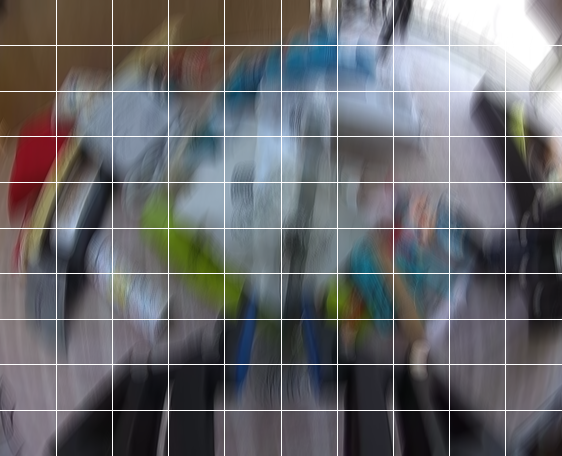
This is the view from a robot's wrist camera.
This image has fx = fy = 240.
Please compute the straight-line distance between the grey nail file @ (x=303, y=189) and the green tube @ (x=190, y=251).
around 6.9 cm
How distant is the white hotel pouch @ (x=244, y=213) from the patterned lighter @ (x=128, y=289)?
around 9.1 cm
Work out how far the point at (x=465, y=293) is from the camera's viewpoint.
around 12.8 cm
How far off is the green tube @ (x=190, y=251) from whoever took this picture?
around 12.4 cm
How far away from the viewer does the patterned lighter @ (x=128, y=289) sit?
around 12.4 cm
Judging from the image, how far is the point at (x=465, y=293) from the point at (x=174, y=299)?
around 19.9 cm
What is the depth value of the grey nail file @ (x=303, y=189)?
around 11.7 cm
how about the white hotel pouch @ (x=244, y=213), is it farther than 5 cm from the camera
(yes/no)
yes
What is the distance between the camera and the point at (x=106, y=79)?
around 20.9 cm
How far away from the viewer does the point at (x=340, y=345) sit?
around 7.4 cm
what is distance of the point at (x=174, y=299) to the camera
around 13.5 cm
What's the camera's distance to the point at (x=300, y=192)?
around 11.7 cm
